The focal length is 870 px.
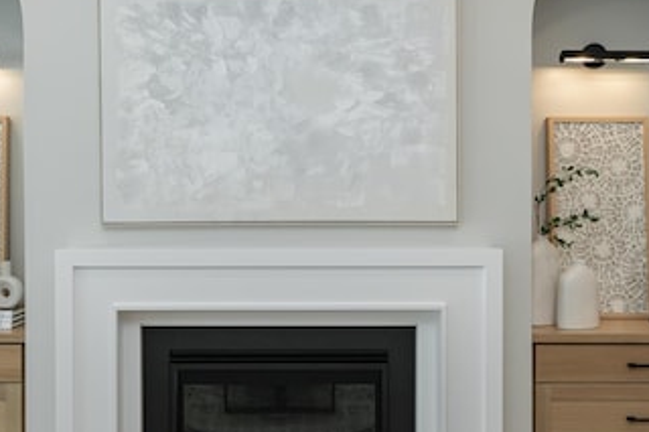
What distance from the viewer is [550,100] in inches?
154

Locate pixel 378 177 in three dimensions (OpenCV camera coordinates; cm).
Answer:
(20, -15, 333)

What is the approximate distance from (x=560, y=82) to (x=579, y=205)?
1.82 feet

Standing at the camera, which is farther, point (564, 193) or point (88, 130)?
point (564, 193)

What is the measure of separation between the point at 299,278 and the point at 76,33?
4.16 feet

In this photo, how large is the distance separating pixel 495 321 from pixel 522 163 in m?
0.62

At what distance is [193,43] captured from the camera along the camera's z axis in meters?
3.28

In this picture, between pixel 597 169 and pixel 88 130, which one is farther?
pixel 597 169

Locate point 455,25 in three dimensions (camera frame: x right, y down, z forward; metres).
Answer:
(0.50, -0.73, 3.34)

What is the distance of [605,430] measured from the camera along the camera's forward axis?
3.44 m

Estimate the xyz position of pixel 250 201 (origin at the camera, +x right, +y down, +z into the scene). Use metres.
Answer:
(-0.28, -0.05, 3.30)

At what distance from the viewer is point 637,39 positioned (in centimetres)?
393

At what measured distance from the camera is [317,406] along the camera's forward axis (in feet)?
11.2

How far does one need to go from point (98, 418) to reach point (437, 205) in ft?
4.96

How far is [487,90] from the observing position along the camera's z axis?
339 centimetres

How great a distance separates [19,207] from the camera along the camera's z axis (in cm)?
375

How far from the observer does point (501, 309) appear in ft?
10.9

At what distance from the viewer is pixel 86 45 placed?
3.26 m

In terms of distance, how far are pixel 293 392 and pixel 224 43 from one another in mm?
1376

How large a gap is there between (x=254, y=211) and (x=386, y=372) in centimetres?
80

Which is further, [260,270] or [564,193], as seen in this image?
[564,193]
